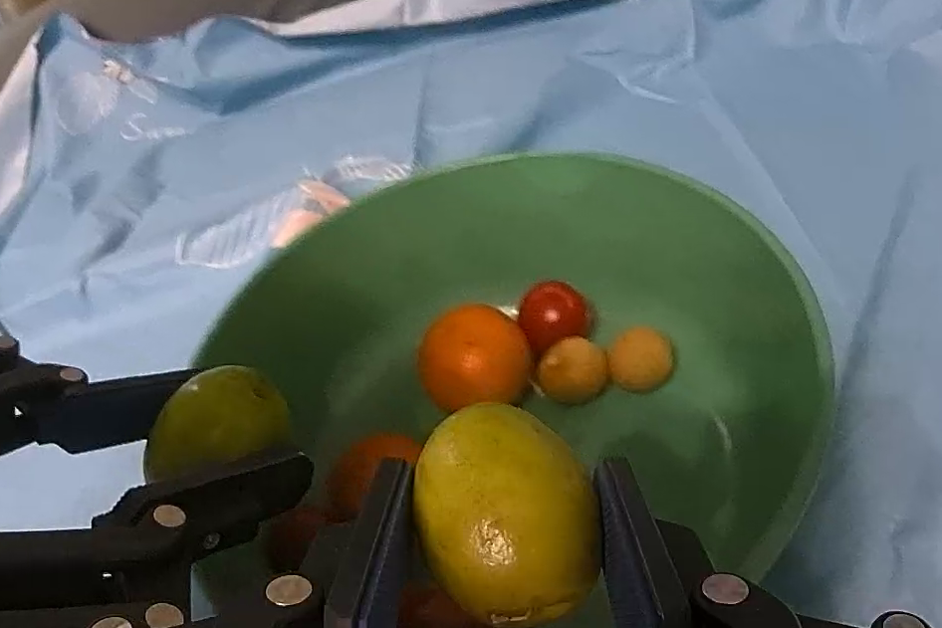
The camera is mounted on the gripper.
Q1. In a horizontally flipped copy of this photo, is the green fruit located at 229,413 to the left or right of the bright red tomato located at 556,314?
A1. right

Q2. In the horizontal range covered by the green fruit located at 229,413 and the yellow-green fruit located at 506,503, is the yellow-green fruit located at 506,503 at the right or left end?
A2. right

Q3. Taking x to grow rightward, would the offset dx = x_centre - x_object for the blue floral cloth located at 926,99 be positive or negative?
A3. negative

